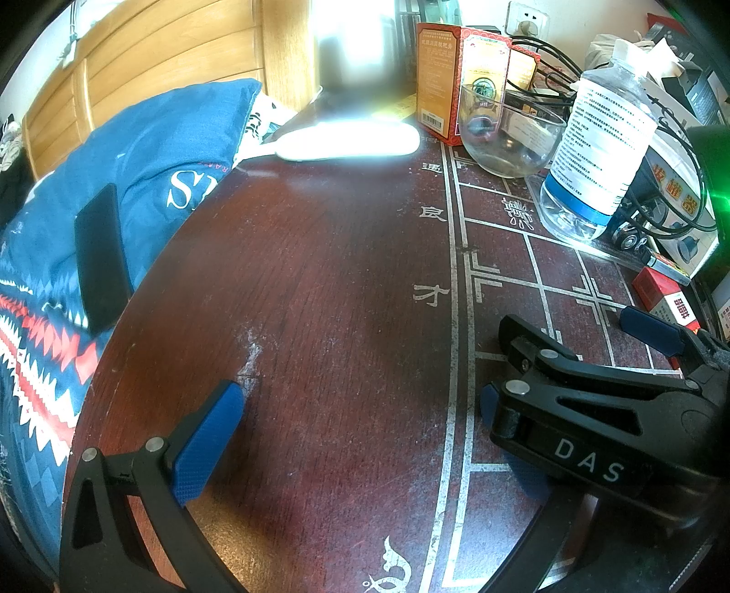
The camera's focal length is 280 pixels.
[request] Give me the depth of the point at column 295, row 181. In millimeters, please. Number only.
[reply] 206
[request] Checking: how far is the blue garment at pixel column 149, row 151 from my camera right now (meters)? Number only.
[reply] 0.198
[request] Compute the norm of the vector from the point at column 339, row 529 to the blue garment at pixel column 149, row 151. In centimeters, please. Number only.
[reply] 35.0
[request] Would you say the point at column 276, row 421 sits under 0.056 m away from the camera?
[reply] No
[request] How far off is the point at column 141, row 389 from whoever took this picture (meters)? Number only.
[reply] 0.105
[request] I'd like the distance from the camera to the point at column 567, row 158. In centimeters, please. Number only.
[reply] 14.4
